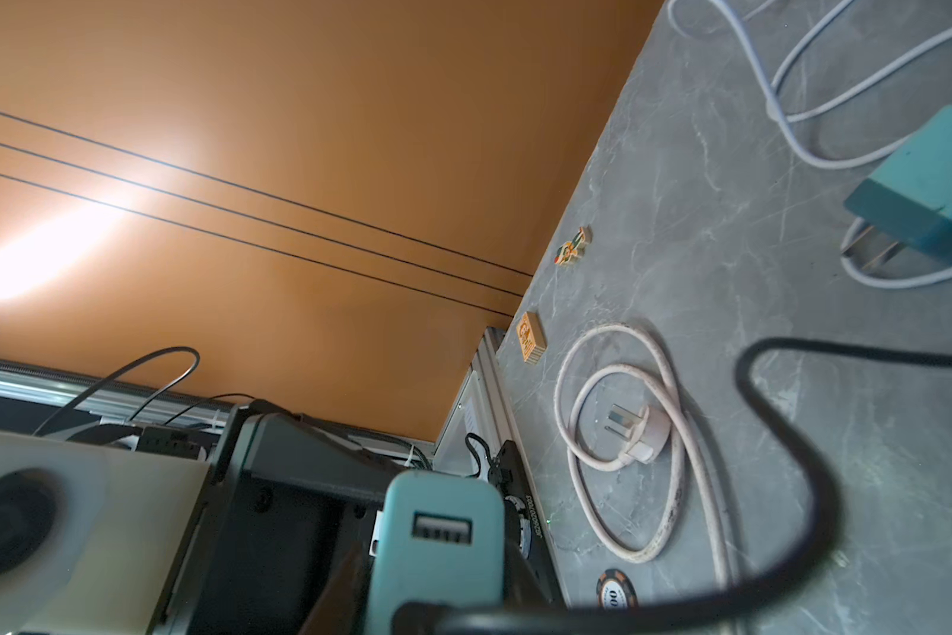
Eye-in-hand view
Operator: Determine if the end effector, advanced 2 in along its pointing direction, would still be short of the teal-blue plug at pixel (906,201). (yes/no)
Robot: yes
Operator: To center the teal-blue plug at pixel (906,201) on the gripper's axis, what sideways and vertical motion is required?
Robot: 19.3 cm right and 6.1 cm up
